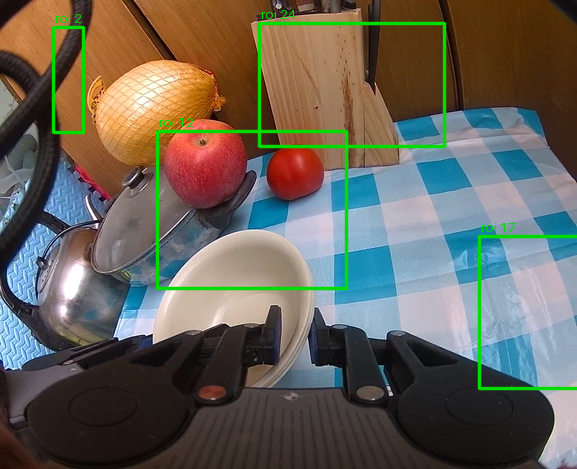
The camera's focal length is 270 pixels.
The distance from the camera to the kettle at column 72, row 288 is 33.3 cm.
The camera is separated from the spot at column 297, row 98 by 27.7 cm.
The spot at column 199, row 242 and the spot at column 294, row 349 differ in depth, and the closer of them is the spot at column 294, row 349.
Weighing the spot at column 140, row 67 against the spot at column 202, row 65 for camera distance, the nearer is the spot at column 140, row 67.
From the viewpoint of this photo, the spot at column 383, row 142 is 29.5 cm away.
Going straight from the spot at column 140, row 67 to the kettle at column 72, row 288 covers 35.2 cm.
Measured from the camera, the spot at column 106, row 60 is 28.2 cm away.
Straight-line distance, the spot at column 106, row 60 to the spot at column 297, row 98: 34.7 cm.
